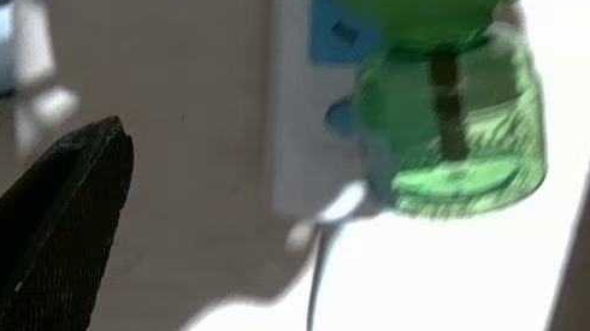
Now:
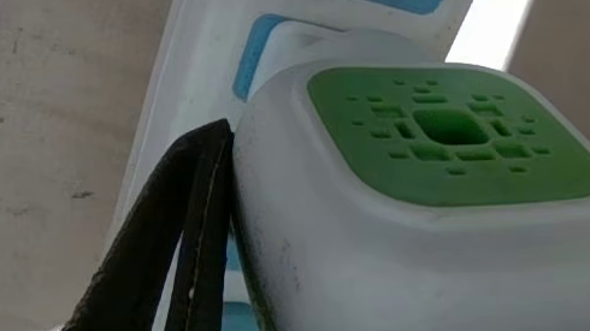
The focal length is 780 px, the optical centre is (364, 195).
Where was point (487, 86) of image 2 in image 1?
out of view
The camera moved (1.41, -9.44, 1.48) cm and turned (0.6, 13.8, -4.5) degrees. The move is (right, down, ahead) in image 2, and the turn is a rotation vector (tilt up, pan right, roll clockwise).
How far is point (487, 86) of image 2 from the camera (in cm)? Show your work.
Same point in image 1: out of view, so can't triangulate
Depth ≈ 11.8 cm
